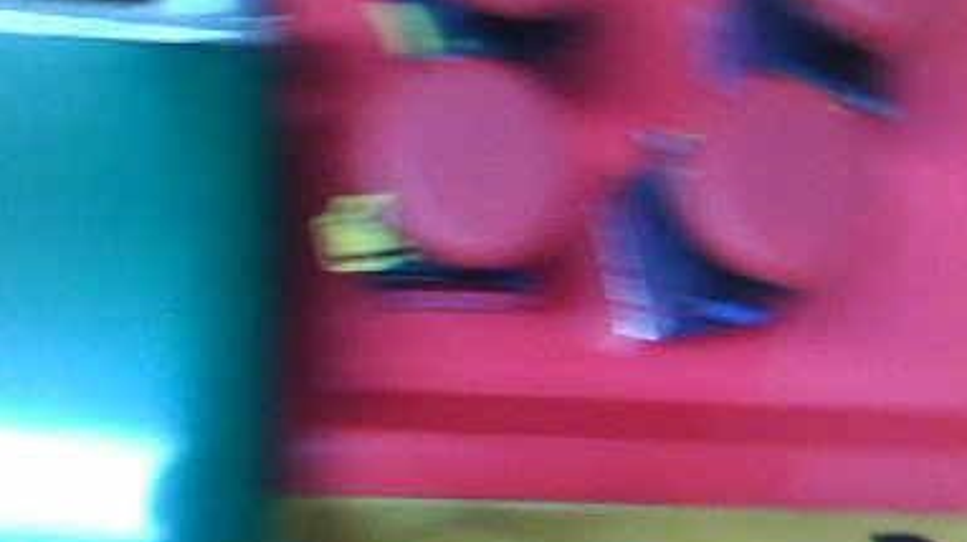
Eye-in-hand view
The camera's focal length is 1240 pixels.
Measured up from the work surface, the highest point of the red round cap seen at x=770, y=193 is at 3 inches.
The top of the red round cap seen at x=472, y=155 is 3 inches above the work surface.
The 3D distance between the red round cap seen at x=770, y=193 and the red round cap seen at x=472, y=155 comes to 2 inches.
